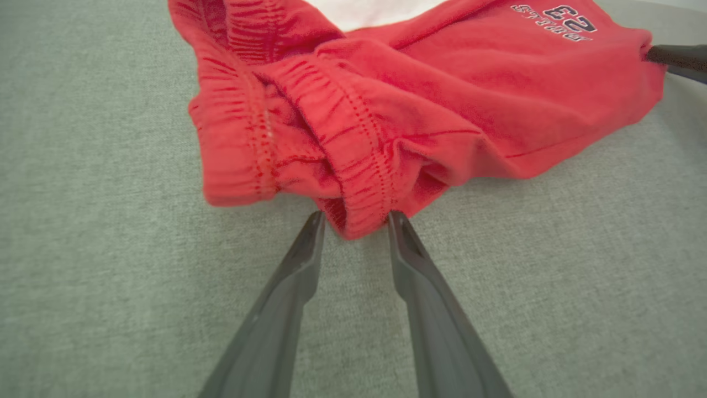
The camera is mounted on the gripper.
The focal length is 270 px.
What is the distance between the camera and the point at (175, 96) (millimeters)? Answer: 129
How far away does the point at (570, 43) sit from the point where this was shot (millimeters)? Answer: 159
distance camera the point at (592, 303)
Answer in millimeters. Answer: 112
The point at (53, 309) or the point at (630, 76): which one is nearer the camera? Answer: point at (53, 309)
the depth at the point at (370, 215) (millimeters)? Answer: 94
